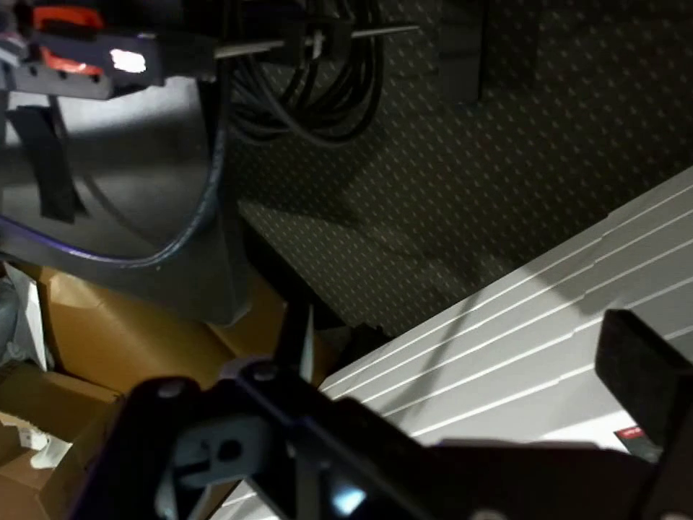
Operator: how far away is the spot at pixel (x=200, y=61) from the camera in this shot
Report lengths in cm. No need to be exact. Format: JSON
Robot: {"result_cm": 22}
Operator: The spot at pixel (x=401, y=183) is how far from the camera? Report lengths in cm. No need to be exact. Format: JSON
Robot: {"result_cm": 106}
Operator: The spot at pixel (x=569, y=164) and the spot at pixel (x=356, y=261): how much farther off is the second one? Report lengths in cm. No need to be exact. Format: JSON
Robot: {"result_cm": 32}
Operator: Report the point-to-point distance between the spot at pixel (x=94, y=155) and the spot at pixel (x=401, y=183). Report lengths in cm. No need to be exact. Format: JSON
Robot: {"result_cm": 79}
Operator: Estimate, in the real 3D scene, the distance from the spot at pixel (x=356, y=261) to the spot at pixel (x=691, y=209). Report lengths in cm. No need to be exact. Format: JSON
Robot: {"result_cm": 72}
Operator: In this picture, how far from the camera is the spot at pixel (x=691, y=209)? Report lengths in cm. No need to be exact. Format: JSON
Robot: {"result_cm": 59}
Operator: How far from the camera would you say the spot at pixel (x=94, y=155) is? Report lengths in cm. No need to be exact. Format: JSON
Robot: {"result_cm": 32}
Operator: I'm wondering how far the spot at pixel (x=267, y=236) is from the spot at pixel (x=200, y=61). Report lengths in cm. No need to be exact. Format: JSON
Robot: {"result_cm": 110}
